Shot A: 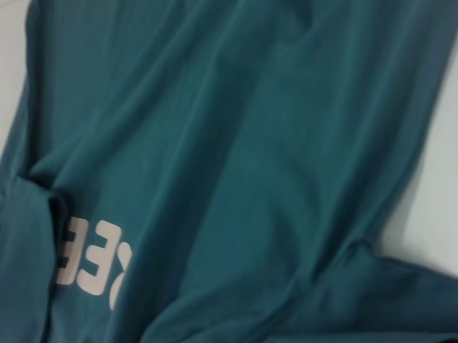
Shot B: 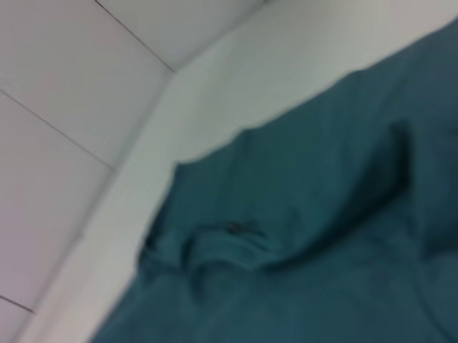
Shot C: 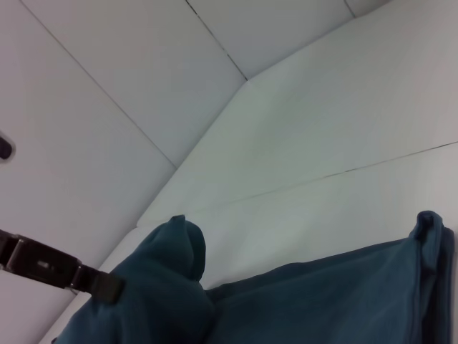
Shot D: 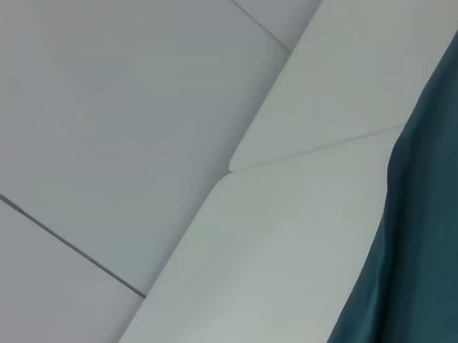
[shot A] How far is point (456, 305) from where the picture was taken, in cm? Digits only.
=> 20.7
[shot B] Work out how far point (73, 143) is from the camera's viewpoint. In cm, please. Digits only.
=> 104.8
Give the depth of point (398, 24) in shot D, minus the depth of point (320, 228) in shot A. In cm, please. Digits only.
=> 56.4
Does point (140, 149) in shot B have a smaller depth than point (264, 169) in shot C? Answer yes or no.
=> no
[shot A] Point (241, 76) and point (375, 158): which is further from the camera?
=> point (241, 76)
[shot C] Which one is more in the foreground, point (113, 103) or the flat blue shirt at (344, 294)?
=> flat blue shirt at (344, 294)
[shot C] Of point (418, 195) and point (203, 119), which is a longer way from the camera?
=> point (203, 119)
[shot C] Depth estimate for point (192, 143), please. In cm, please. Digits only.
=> 114.9
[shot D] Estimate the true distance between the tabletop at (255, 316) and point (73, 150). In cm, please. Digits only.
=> 34.1
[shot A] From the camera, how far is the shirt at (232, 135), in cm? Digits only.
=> 31.4
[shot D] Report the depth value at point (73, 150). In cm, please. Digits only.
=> 89.5
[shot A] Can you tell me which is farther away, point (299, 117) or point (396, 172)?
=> point (299, 117)
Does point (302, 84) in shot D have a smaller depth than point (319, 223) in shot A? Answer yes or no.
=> no
